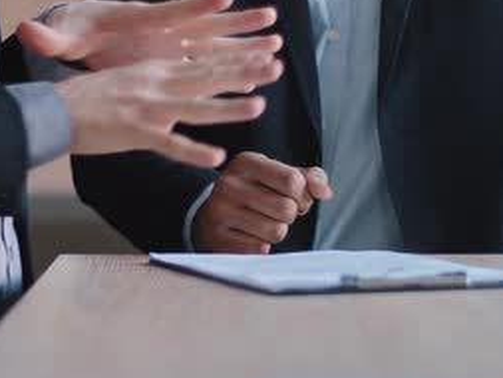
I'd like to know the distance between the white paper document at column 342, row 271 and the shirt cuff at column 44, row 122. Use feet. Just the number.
1.0
